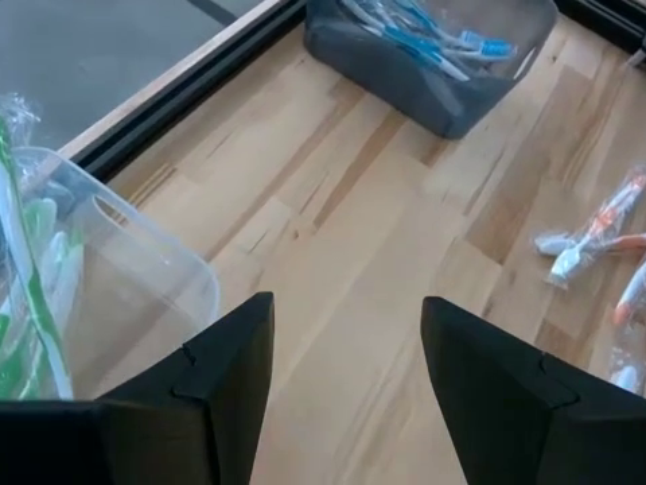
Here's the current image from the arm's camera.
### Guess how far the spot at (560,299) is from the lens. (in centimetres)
approximately 34.6cm

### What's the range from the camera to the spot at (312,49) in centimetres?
approximately 40.1cm

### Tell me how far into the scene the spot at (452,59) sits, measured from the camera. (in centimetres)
approximately 40.0cm

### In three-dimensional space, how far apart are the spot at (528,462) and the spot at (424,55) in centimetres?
approximately 38.9cm

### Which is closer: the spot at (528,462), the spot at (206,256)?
the spot at (528,462)

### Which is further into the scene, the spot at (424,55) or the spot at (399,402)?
the spot at (424,55)

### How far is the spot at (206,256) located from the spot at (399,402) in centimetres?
approximately 16.0cm

